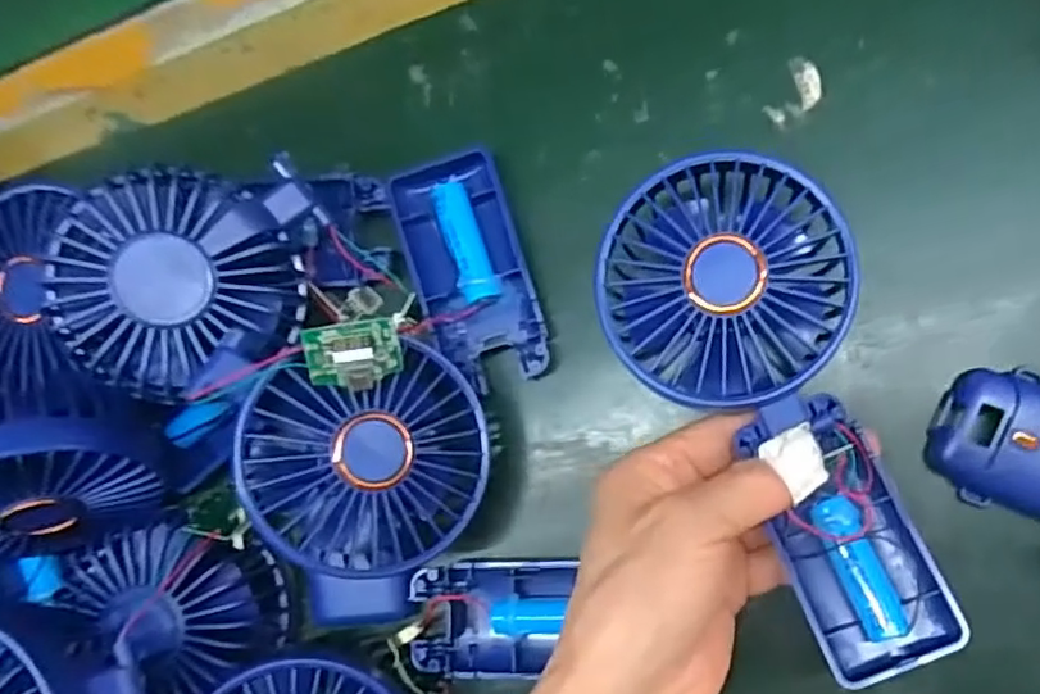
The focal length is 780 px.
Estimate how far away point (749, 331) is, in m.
0.25
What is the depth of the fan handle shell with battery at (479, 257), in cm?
31.1
